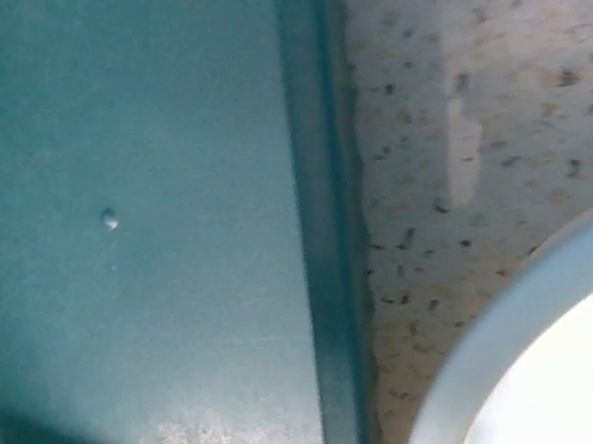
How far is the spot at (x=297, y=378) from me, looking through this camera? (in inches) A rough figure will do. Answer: 6 in
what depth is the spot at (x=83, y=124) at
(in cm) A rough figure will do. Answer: 16 cm
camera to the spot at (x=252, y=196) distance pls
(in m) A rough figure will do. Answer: 0.14 m
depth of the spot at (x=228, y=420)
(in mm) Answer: 159 mm
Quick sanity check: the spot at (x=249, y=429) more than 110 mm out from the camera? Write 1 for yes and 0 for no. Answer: 1
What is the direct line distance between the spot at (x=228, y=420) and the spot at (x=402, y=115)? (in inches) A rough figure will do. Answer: 4 in
